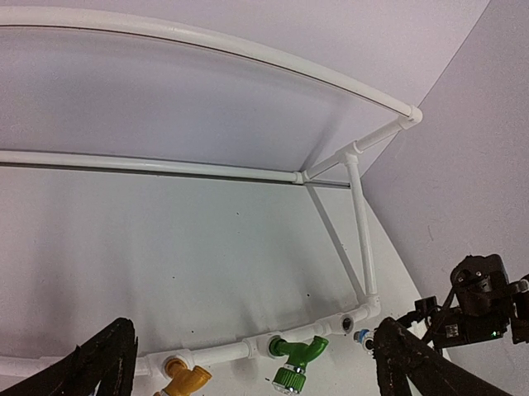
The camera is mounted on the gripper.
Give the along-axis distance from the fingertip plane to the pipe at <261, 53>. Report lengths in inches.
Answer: 10.9 inches.
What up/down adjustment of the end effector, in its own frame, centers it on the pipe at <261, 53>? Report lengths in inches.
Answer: Up 4.1 inches.
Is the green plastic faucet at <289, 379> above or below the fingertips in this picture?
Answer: Below.
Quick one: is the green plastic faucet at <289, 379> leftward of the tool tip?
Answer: Nope.
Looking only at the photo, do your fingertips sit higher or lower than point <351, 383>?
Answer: Higher.
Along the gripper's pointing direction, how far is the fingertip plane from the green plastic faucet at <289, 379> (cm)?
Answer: 9.9 centimetres.
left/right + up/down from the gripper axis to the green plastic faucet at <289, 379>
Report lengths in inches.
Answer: Right 1.5 inches; down 9.4 inches.
